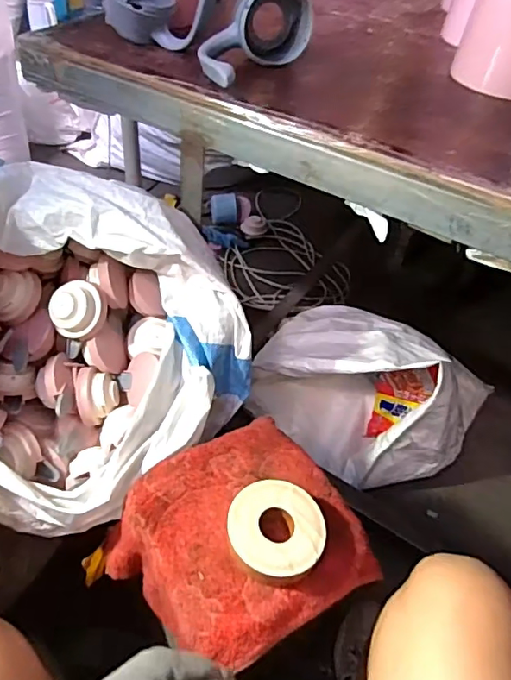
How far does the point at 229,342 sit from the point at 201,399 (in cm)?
10.2

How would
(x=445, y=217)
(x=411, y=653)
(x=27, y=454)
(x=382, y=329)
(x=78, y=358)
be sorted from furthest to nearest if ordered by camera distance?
(x=382, y=329)
(x=78, y=358)
(x=27, y=454)
(x=445, y=217)
(x=411, y=653)

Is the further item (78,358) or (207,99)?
(78,358)

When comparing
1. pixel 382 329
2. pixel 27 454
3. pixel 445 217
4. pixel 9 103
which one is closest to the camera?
pixel 445 217

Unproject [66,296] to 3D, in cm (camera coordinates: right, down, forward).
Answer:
(-26.8, -6.1, 71.2)

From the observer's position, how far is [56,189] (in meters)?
0.66

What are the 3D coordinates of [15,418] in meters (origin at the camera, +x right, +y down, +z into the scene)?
(-0.339, 0.111, 0.711)

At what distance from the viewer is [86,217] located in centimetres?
65.0

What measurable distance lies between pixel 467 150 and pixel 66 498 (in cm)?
59.4

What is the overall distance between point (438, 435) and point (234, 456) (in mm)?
449

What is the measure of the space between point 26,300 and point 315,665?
2.439 ft

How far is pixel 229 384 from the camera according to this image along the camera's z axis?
30.90 inches

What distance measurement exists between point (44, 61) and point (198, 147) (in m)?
0.28

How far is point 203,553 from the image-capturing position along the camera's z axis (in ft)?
1.84

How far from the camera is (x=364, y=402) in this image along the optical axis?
3.759 feet

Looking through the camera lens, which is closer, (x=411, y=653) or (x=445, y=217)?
(x=411, y=653)

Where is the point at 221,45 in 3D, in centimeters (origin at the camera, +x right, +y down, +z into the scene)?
(-4.4, -37.6, 65.2)

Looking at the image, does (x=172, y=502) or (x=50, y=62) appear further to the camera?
(x=50, y=62)

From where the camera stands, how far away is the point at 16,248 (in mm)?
687

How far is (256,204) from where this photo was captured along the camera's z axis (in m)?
1.76

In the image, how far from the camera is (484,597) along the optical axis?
0.48m

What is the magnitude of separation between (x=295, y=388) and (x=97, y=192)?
601mm

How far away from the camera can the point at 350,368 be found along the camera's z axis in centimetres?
88.0
